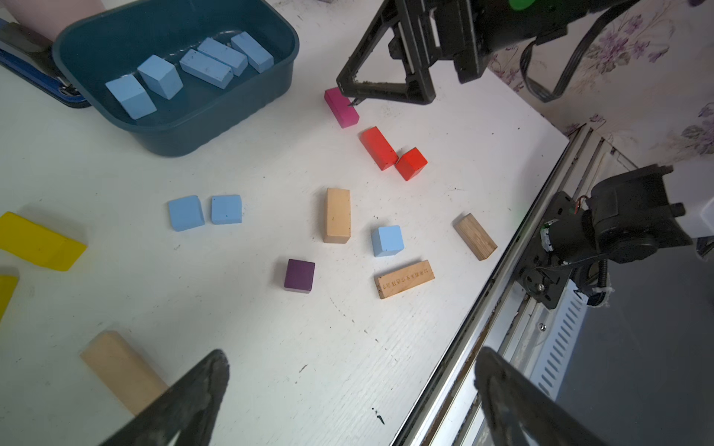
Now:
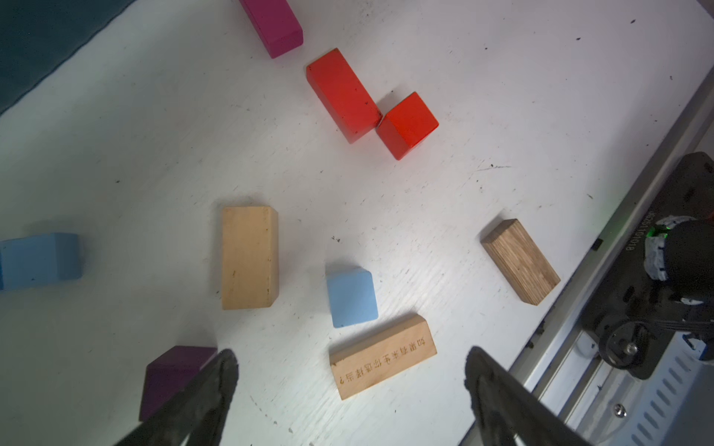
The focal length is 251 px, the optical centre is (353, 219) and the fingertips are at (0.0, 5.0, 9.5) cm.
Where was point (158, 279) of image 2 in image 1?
[283, 227]
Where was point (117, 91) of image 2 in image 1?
[266, 136]
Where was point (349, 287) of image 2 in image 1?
[388, 233]
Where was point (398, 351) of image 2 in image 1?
[413, 274]
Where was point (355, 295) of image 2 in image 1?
[392, 236]
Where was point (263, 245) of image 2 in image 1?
[347, 207]
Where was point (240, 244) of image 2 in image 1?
[335, 205]
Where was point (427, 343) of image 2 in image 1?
[429, 272]
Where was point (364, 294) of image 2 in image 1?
[397, 236]
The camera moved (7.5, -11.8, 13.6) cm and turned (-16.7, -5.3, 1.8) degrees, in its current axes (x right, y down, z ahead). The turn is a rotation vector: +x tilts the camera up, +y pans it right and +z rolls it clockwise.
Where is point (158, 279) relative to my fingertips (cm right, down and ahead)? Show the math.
Match in image 1: (283, 227)
Lens distortion: small
Corrected for the turn = (283, 227) rotated by (16.7, 5.3, -1.8) degrees = (305, 155)
Disparity in x = 305 − 158 = 147 px
Pixels from centre = 305 − 353 = -48 px
Depth = (focal length × move right − pixels from centre × move ahead) / disparity = (251 × 7.5 − (-48) × 13.6) / 147 = (1882.5 − (-652.8)) / 147 = 2535.3 / 147 = 17.2 cm
Right of the camera ≈ -13.3 cm
Down from the camera ≈ 3.9 cm
From the fingertips = (right, down, depth) − fingertips = (-13.3, 3.9, 17.2) − (0.0, 5.0, 9.5) = (-13.3, -1.1, 7.7) cm
Between the fingers? no
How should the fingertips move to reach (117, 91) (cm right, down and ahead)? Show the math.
Match in image 1: (266, 136)
Lens distortion: small
Corrected for the turn = (266, 136) rotated by (16.7, 5.3, -1.8) degrees = (276, 51)
Disparity in x = 276 − 117 = 159 px
Pixels from centre = 276 − 353 = -77 px
Depth = (focal length × move right − pixels from centre × move ahead) / disparity = (251 × 7.5 − (-77) × 13.6) / 159 = (1882.5 − (-1047.2)) / 159 = 2929.7 / 159 = 18.4 cm
Right of the camera ≈ -17.4 cm
Down from the camera ≈ -8.8 cm
From the fingertips = (right, down, depth) − fingertips = (-17.4, -8.8, 18.4) − (0.0, 5.0, 9.5) = (-17.4, -13.8, 8.9) cm
Between the fingers? no
